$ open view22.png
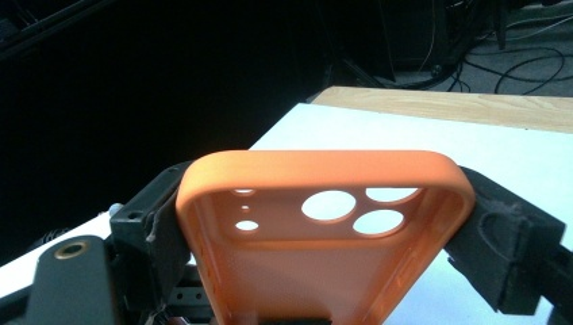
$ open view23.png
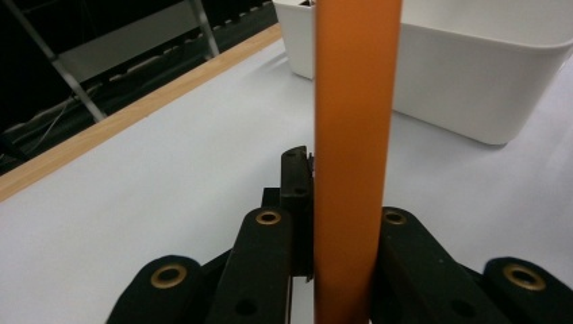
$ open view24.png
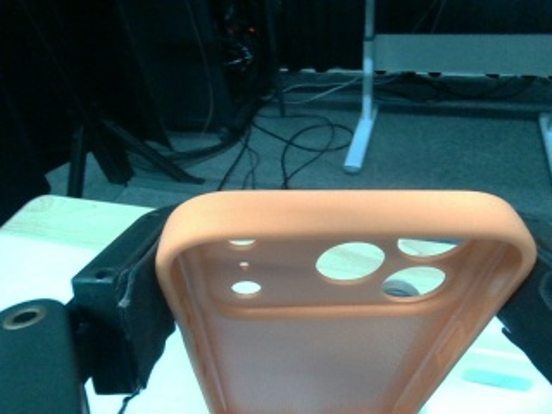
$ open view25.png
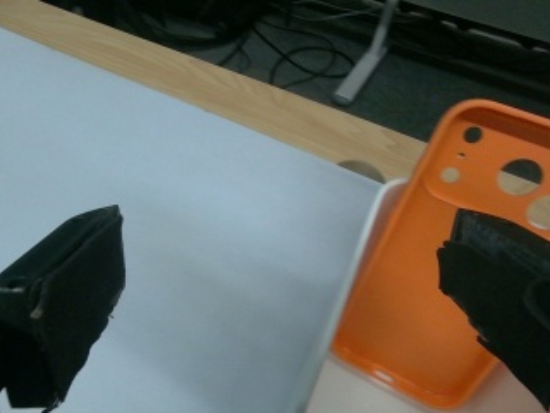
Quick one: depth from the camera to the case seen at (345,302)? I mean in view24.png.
3.4 in.
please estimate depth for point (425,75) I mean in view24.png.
76.6 in.
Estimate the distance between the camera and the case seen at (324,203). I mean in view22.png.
15.5 in.
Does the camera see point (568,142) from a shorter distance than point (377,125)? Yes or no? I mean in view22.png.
Yes.
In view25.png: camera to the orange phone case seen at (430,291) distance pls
7.7 in.
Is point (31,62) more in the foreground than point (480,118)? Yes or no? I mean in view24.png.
Yes.
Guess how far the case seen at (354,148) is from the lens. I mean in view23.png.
2.3 in.
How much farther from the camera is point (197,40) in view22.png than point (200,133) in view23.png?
27.2 in.
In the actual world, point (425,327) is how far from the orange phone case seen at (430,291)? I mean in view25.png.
0.8 in.
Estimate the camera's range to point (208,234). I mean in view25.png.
10.5 in.
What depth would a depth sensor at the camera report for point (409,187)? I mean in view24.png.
54.7 in.
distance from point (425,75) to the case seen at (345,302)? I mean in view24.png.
84.3 in.
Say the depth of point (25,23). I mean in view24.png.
47.0 in.
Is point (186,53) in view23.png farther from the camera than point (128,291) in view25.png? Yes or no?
Yes.
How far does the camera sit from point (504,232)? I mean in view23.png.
7.9 in.
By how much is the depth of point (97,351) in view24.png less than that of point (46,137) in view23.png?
61.1 in.
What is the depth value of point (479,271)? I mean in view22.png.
2.9 in.
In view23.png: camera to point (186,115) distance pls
14.7 in.
